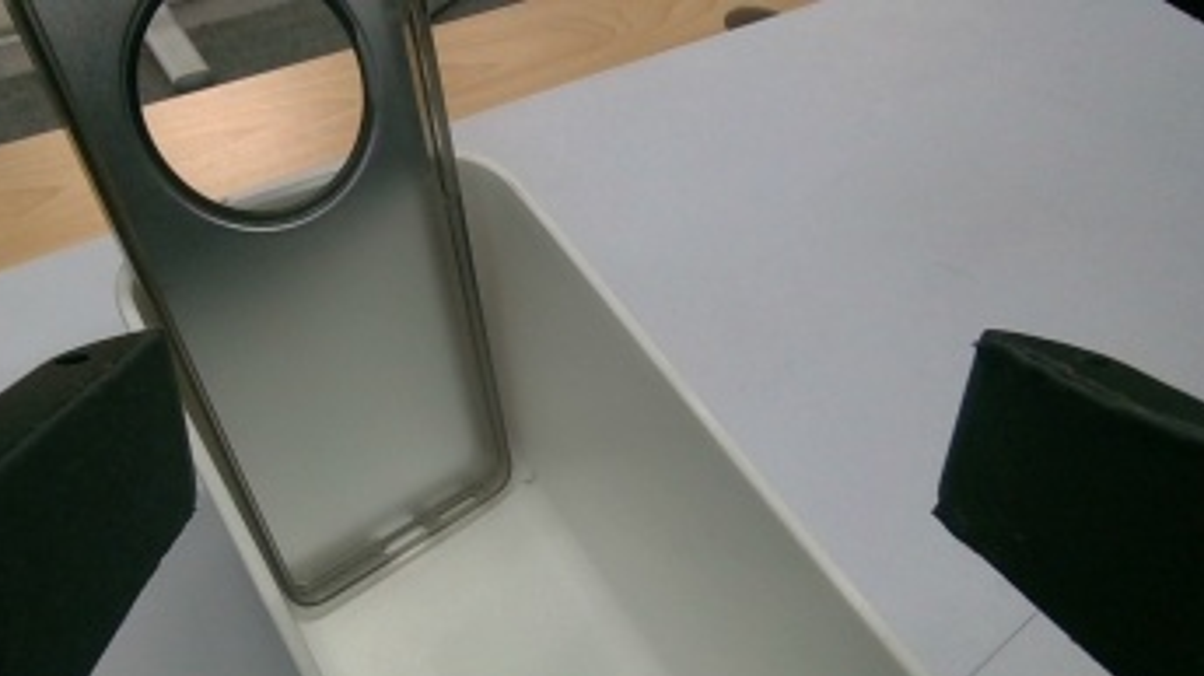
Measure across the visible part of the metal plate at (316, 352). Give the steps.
Physical span ≈ 7.9 cm
Opposite edges: (152, 310), (455, 173)
Apparent span = sqrt((455 - 152)^2 + (310 - 173)^2) = 333 px
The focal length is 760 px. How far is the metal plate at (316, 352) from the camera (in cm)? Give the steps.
Depth = focal length * physical span / apparent span = 760 * 7.9 / 333 = 18.0 cm
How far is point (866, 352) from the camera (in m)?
0.302
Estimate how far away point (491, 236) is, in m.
0.202
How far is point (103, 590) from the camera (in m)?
0.073
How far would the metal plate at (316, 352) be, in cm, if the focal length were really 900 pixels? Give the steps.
Depth = focal length * physical span / apparent span = 900 * 7.9 / 333 = 21.4 cm
